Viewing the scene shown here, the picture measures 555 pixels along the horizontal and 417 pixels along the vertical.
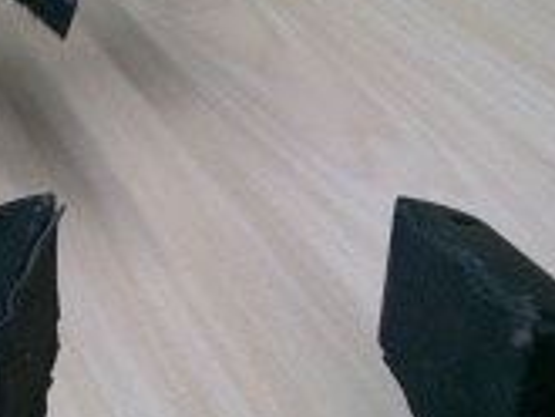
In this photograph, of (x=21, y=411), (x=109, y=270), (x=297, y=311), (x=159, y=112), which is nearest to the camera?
(x=21, y=411)

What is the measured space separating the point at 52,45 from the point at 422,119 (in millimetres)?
198

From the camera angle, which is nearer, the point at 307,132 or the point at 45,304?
the point at 45,304

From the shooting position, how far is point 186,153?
318mm

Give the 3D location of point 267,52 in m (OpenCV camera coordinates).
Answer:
(-0.006, -0.073, 0.346)

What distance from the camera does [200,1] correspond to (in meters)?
0.38

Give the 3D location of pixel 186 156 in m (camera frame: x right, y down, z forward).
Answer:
(-0.040, -0.023, 0.317)

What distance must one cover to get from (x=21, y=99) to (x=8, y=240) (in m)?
0.30

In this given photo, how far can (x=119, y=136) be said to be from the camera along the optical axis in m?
0.33

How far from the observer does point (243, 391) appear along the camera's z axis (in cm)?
25.2

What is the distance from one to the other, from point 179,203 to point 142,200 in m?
0.02

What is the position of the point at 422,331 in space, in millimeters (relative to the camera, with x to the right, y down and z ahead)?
(17, 15, 96)

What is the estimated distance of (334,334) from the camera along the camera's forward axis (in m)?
0.26

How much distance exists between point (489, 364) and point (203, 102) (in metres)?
0.27

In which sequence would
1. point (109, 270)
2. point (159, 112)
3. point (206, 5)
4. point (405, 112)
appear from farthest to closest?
1. point (206, 5)
2. point (159, 112)
3. point (405, 112)
4. point (109, 270)

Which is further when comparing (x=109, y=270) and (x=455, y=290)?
(x=109, y=270)

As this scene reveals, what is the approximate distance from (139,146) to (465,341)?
10.09 inches

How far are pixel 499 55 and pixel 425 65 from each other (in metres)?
0.03

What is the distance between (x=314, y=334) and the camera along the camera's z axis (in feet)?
0.86

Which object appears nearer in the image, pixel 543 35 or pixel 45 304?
pixel 45 304

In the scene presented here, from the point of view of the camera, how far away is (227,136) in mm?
320

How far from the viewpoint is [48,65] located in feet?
1.21

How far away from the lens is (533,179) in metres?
0.28
